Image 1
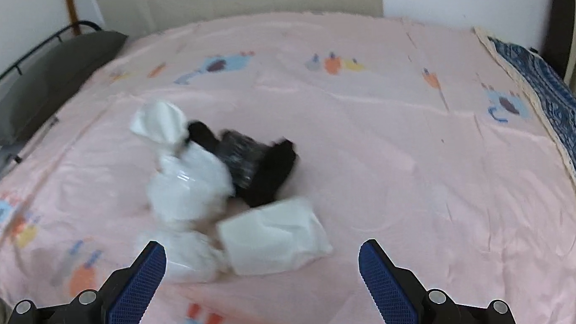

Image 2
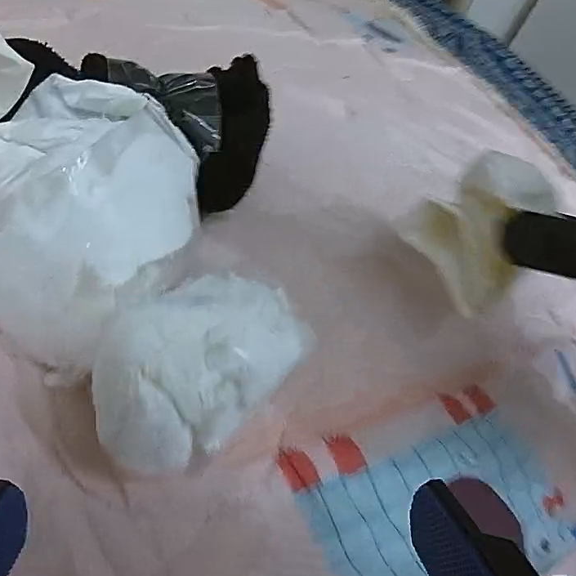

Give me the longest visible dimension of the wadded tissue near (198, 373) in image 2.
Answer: Roughly 64 millimetres at its longest.
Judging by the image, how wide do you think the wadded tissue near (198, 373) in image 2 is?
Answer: It measures about 42 millimetres.
